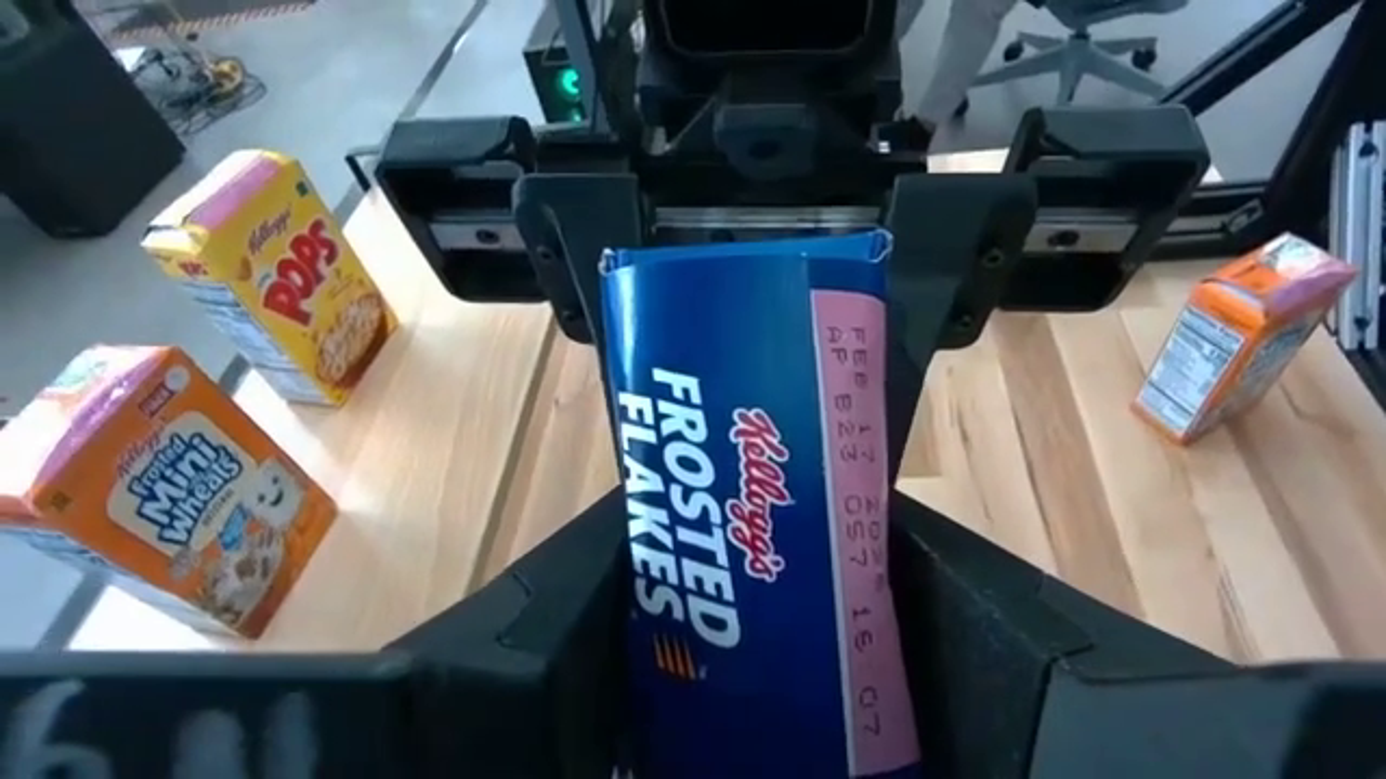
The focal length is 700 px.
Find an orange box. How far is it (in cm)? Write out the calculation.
Location: (157, 494)
Endpoints: (114, 582), (212, 381)
Size in pixels = √((212 − 114)² + (582 − 381)²) = 224 px
True size ≈ 8.2 cm
Depth = focal length × true size ÷ size in pixels = 700 × 8.2 ÷ 224 = 25.6 cm
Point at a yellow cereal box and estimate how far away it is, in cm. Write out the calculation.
Location: (247, 241)
Endpoints: (200, 183), (367, 364)
Size in pixels = √((367 − 200)² + (364 − 183)²) = 246 px
True size ≈ 12.7 cm
Depth = focal length × true size ÷ size in pixels = 700 × 12.7 ÷ 246 = 36.1 cm
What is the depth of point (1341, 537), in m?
0.410
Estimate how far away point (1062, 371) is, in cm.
52.1
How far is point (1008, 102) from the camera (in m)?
2.222
